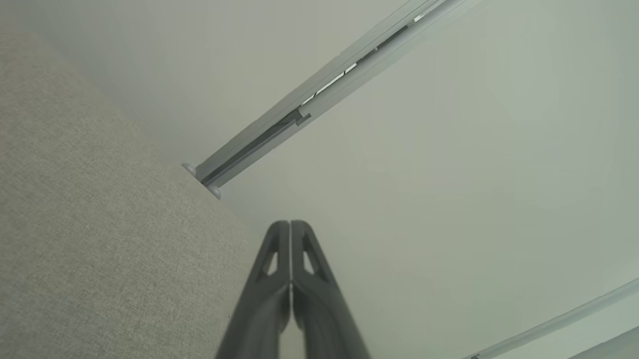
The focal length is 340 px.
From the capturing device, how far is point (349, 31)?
627 millimetres

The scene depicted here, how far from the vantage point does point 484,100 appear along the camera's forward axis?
73.0 centimetres

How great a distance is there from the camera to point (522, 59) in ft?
2.301

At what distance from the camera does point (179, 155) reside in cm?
68.4

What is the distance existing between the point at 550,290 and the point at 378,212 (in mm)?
631

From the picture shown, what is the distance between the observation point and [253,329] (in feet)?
0.216

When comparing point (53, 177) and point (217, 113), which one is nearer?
point (53, 177)

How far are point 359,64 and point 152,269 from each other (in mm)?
554

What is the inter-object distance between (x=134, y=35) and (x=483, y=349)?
1310mm

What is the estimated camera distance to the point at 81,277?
0.190 meters

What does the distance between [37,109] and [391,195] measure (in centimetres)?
68.9

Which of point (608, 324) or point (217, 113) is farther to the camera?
point (608, 324)

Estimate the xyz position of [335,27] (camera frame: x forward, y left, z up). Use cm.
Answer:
(61.9, -2.9, 27.1)

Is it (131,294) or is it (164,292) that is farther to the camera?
(164,292)

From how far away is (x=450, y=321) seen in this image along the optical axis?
1030 millimetres

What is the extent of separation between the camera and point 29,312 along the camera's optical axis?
0.154 metres

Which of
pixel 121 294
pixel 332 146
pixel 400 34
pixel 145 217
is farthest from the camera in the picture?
pixel 332 146

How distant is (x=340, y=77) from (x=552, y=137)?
1.658 ft

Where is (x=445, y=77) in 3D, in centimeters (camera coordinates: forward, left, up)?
(70.0, -25.1, 20.4)

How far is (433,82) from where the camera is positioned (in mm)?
701

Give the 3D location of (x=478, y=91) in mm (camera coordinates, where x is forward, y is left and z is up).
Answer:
(720, -327, 180)

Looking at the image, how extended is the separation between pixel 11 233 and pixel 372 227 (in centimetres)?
74.3

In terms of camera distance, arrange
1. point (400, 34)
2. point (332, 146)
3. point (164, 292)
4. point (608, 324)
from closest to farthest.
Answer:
point (164, 292) < point (400, 34) < point (332, 146) < point (608, 324)
